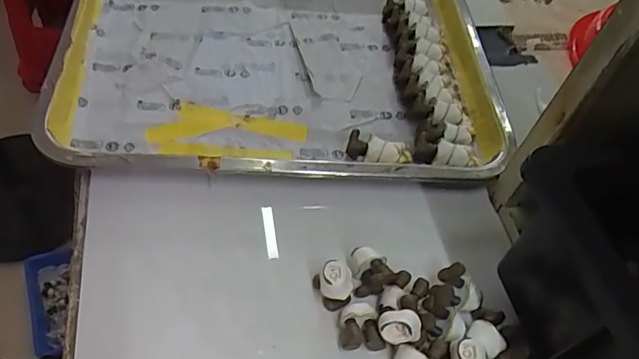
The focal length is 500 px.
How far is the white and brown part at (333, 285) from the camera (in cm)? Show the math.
Endpoints: (333, 259), (333, 311)
Physical size ≈ 3.2 cm
Size in the image = 311 − 259 = 52 px
Distance from the camera = focal length × physical size / size in the image = 500 × 3.2 / 52 = 30.8 cm
